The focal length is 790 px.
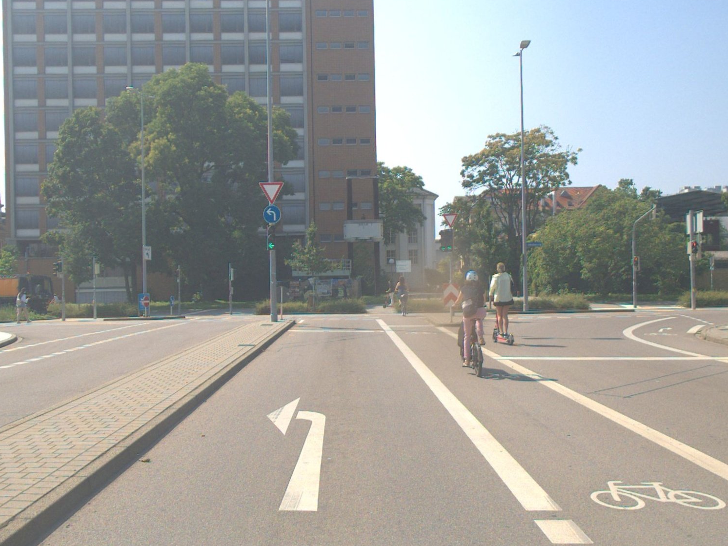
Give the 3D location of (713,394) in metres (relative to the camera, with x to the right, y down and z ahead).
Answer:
(4.77, 1.58, 10.83)

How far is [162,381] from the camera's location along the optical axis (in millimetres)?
10920

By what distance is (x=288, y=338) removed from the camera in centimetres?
2023

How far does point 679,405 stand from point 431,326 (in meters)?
16.2

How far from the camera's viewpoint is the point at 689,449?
287 inches

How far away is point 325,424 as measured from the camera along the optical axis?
8.45 m

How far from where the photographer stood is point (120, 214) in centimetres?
6257

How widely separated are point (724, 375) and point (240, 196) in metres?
58.2

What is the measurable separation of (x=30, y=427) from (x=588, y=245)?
171ft

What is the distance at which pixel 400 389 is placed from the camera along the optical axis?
36.6 ft

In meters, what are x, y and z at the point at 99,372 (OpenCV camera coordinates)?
(-4.55, 1.62, 13.48)

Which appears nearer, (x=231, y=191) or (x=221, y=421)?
(x=221, y=421)

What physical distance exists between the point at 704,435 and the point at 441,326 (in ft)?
58.1

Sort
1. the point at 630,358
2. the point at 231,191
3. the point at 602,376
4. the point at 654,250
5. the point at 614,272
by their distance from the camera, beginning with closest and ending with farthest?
1. the point at 602,376
2. the point at 630,358
3. the point at 654,250
4. the point at 614,272
5. the point at 231,191

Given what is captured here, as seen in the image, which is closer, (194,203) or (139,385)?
(139,385)

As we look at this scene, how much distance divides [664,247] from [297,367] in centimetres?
5090

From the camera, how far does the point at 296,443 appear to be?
7483 mm

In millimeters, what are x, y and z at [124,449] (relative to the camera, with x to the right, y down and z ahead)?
(-2016, 1410, 6597)

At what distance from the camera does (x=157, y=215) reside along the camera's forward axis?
63.5 m

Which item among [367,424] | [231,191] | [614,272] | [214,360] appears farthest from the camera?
[231,191]

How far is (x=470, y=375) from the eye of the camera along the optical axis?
12.8 m

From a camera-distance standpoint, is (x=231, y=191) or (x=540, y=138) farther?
(x=540, y=138)

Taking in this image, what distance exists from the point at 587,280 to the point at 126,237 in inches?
1511
